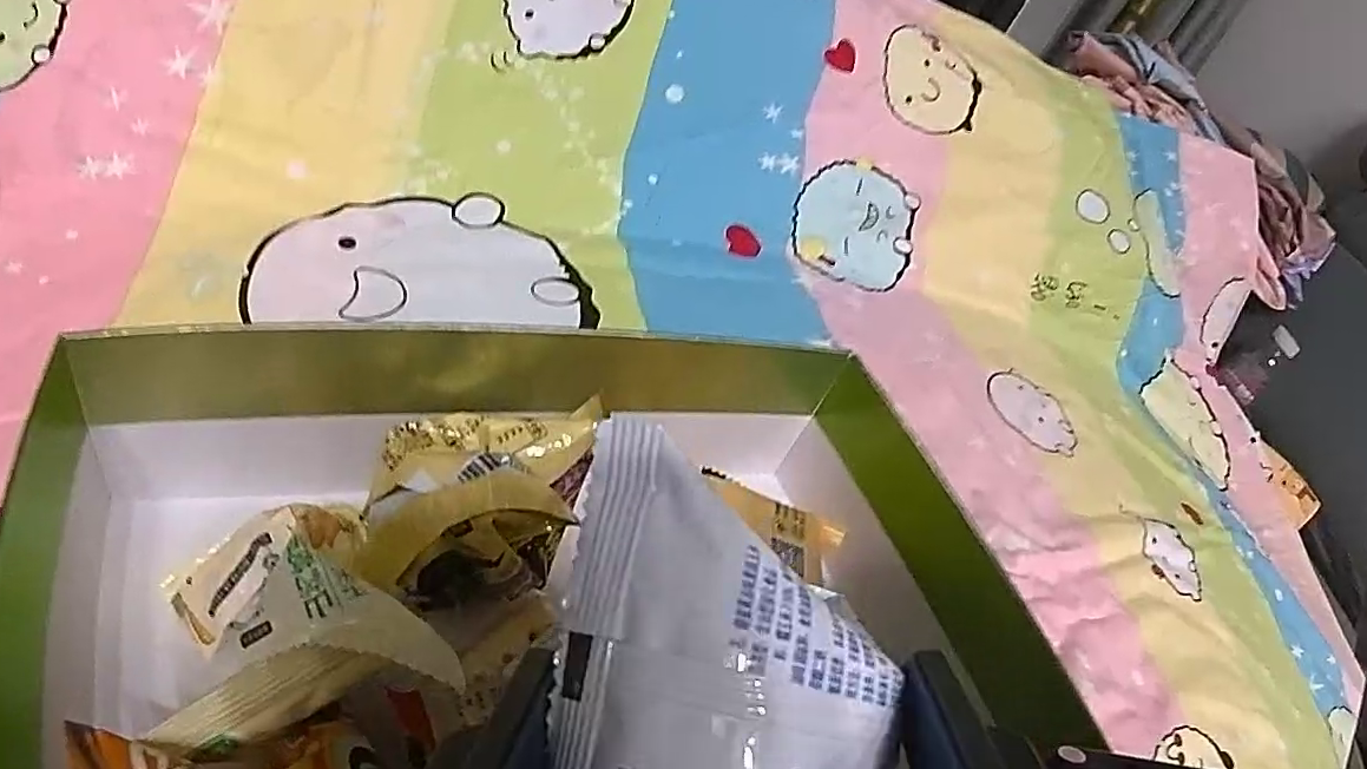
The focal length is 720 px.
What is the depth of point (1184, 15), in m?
0.962
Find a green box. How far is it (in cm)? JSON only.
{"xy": [460, 347], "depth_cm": 19.1}
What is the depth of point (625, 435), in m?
0.109
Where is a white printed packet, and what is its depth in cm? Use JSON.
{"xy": [696, 589], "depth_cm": 10.1}
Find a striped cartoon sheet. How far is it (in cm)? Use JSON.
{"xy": [507, 70], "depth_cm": 32.6}
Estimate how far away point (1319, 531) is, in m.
0.662
